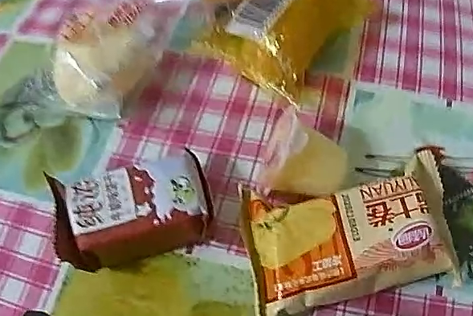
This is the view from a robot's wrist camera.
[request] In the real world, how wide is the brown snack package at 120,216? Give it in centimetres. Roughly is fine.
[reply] 4cm wide.
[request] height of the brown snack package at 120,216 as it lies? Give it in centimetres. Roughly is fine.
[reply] It stands 3cm high.
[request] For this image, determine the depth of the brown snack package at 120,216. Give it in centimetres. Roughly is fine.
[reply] Its depth is about 22cm.
